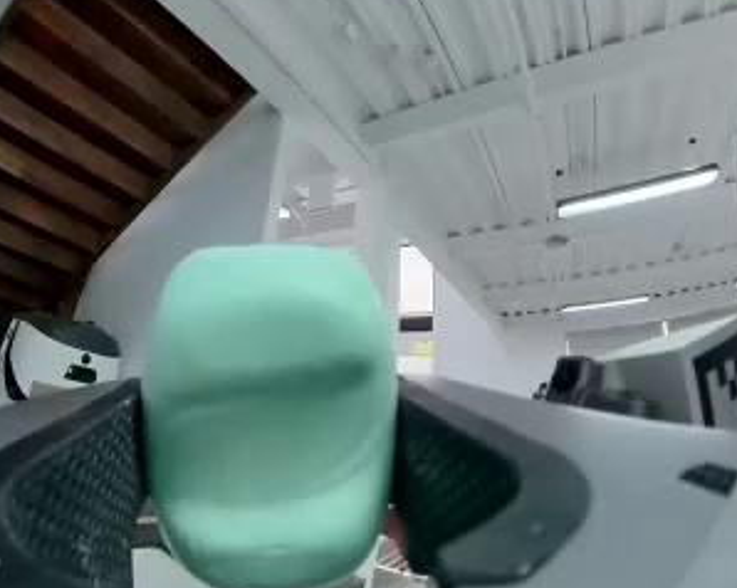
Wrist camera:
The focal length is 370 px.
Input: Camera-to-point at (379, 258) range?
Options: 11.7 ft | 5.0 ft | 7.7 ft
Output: 7.7 ft
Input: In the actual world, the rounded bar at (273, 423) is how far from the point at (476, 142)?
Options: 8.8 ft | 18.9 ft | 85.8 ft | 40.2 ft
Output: 8.8 ft
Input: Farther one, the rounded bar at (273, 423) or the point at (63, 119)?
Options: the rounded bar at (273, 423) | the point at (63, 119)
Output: the point at (63, 119)
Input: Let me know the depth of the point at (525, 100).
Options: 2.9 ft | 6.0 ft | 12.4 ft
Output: 6.0 ft
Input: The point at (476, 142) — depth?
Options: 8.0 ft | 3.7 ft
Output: 8.0 ft
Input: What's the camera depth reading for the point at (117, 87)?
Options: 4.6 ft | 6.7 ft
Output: 4.6 ft
